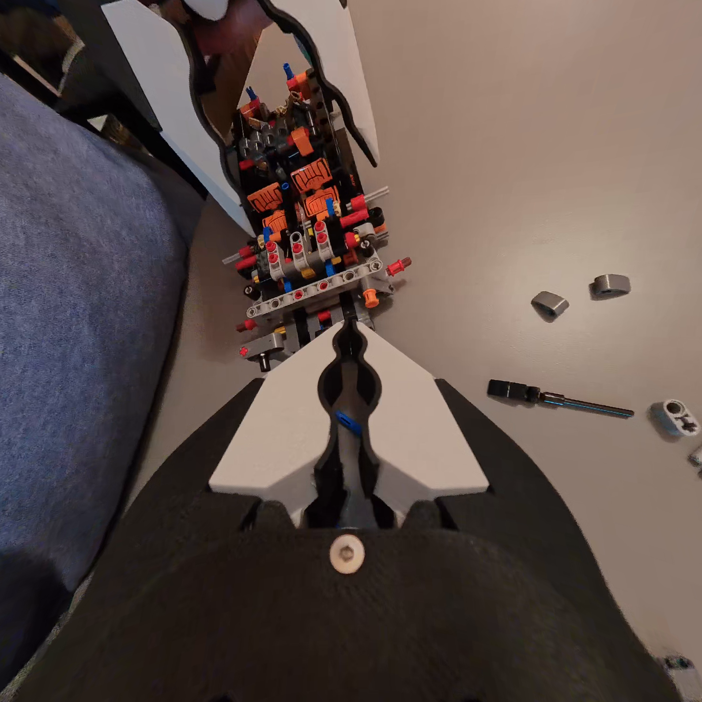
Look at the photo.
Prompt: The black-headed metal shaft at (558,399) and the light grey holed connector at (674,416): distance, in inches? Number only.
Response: 1.6

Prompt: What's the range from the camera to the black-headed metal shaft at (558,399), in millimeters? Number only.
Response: 139

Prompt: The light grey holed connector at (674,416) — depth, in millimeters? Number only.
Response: 123

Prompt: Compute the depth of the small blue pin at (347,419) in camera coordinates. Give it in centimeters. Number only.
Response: 16.8

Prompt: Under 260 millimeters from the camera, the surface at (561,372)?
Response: yes

